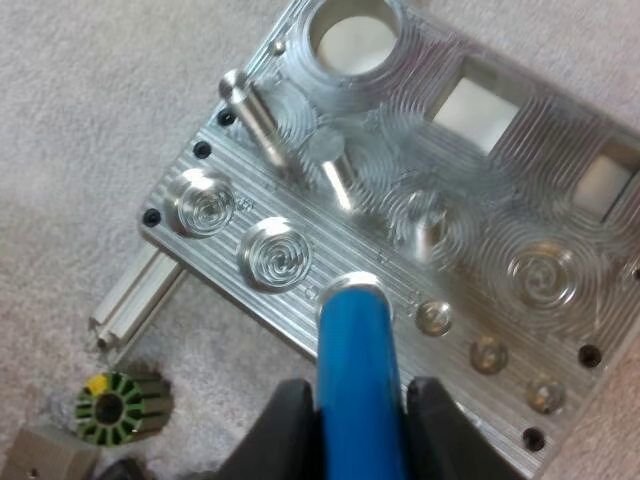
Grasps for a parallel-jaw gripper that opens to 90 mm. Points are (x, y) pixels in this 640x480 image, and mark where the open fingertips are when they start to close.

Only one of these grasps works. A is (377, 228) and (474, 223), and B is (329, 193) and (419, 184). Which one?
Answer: A

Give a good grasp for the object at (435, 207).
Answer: [[386, 225], [464, 226]]

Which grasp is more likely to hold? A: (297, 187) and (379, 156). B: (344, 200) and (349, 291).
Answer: A

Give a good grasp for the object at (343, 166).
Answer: [[302, 185], [372, 155]]

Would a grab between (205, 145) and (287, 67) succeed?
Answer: Yes

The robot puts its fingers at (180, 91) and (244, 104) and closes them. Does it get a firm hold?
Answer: No

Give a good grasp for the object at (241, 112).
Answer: [[221, 134], [284, 92]]

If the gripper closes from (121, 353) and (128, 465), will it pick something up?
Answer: Yes

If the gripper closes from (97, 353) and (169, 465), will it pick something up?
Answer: Yes

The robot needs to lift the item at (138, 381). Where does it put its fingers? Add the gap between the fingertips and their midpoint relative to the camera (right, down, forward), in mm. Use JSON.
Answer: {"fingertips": [[132, 354], [135, 461]], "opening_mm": 62, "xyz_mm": [-115, 93, 363]}

